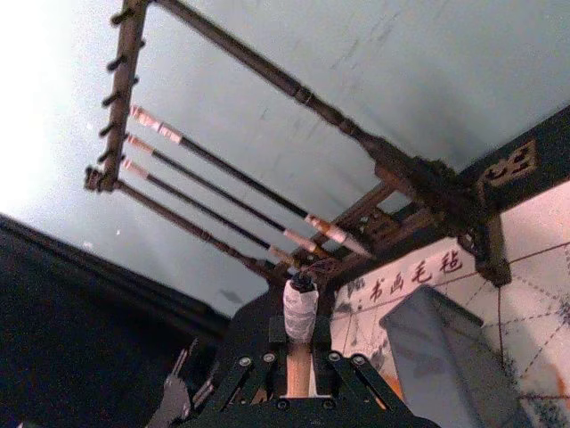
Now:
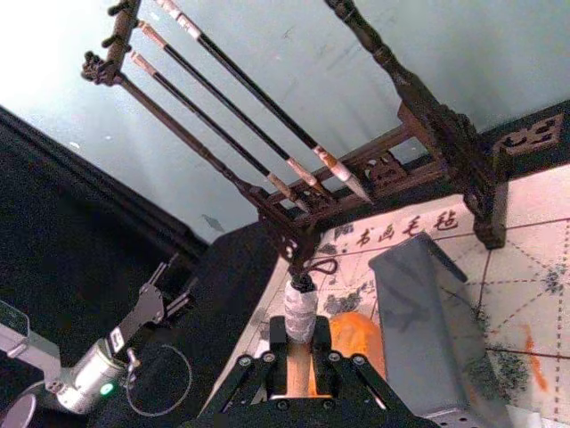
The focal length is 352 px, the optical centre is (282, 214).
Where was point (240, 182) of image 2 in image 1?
[244, 258]
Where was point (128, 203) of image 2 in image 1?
[145, 292]
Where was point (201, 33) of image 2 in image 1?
[182, 136]
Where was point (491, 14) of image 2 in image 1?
[440, 68]
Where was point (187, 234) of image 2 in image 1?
[207, 311]
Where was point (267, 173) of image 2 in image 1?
[268, 246]
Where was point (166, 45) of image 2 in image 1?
[153, 152]
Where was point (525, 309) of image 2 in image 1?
[547, 347]
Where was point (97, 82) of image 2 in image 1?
[99, 190]
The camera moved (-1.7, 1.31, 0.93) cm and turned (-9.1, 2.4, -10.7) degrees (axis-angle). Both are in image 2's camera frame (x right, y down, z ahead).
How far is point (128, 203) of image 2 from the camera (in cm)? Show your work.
Same point in image 1: (145, 292)
Lens distortion: small
Corrected for the turn = (145, 292) rotated by (9.1, -2.4, 10.7) degrees = (123, 208)
Shift in x = 123 - 128 = -5 px, too small to triangulate
Depth ≈ 95.8 cm
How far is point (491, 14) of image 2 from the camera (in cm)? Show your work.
Same point in image 1: (440, 68)
Lens distortion: small
Corrected for the turn = (440, 68) rotated by (9.1, -2.4, 10.7) degrees = (465, 35)
Shift in x = 465 - 491 = -26 px
Pixels from centre = 465 - 282 = 183 px
Depth = (focal length * move right - pixels from centre * move ahead) / shift = (352 * (-1.7) - 183 * 0.93) / (-26) = (-598.4 - 170.19) / (-26) = -768.59 / (-26) = 29.6 cm
